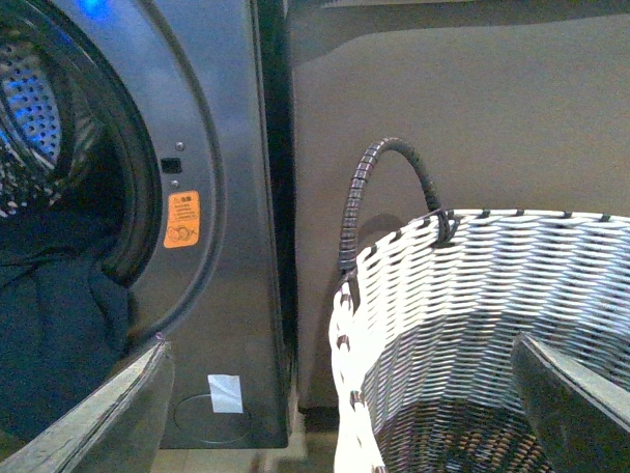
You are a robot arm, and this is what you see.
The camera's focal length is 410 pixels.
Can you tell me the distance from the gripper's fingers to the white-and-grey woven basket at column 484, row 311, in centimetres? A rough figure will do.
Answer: 38 cm
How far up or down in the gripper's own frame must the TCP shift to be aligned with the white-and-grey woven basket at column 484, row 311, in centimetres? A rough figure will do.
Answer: down 20 cm
